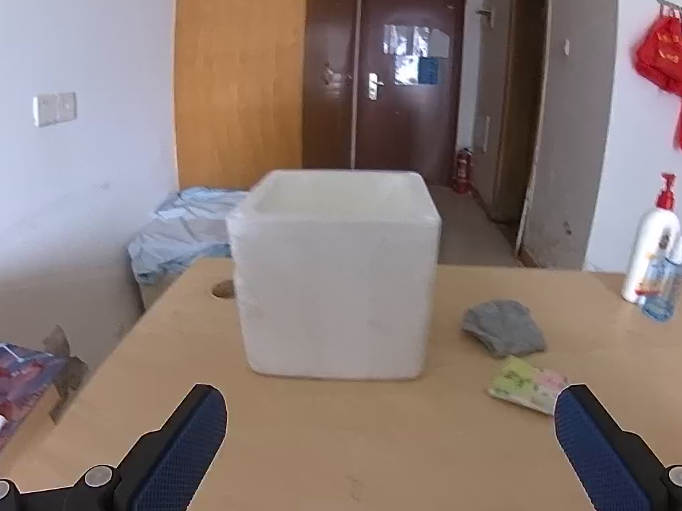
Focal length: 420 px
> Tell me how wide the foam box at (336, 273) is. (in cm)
Something like 17.0 cm.
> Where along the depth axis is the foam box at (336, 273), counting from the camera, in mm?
The camera is 334 mm from the foam box at (336, 273).
